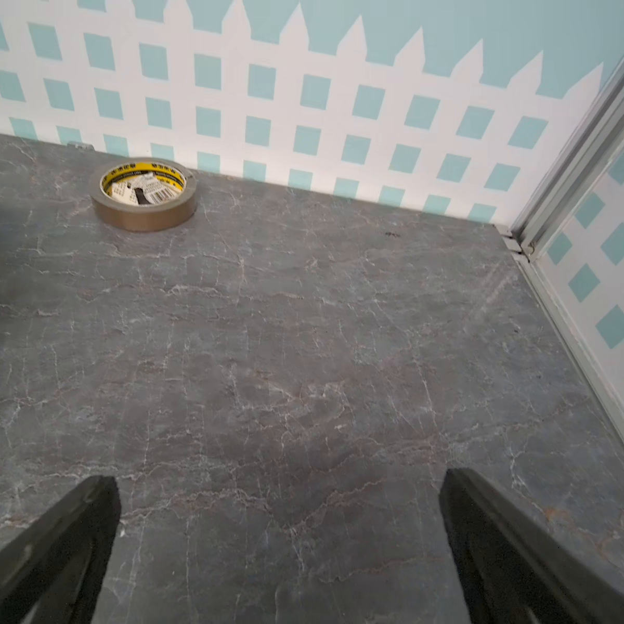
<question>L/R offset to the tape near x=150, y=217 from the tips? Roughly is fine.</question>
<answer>Left: 5 in.</answer>
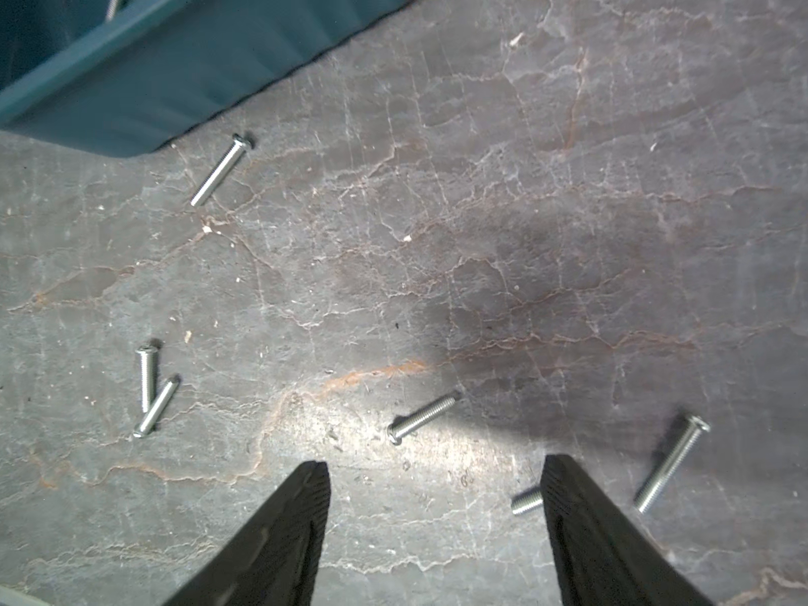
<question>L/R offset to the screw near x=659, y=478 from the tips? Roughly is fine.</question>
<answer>Right: 4 in.</answer>
